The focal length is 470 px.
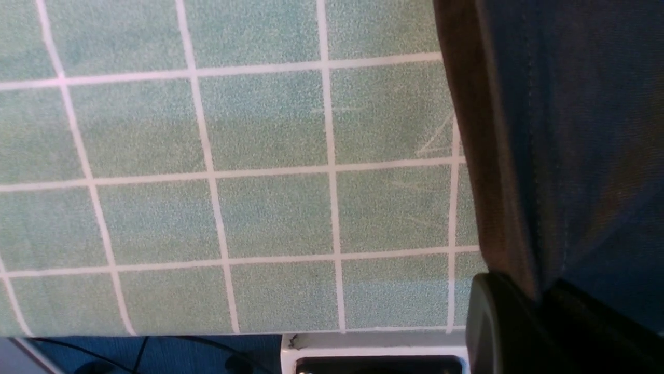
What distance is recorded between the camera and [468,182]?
0.612ft

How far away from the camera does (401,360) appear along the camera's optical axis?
0.226m

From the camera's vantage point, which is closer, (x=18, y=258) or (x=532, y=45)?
(x=532, y=45)

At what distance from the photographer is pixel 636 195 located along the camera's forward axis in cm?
17.4

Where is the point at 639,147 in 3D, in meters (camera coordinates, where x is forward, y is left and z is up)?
(0.169, -0.110, 0.016)

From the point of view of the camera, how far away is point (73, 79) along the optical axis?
173mm

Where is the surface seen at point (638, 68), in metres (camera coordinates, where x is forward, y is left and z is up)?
(0.161, -0.105, 0.043)

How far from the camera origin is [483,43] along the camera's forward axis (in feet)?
0.507

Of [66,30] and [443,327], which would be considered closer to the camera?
[66,30]

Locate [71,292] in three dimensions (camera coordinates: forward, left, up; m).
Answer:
(0.208, 0.116, -0.044)

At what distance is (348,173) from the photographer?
0.186 m

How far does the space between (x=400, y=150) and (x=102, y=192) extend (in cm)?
12.0

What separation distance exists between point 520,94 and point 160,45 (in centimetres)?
12.7

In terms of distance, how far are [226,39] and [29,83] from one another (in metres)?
0.076

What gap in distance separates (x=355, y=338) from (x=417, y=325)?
0.031 meters

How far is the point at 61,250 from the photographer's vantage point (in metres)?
0.200

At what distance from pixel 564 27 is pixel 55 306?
0.235 m

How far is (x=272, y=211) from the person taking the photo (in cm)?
19.3

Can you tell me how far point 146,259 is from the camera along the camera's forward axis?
0.662 ft

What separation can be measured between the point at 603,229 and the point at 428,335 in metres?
0.089
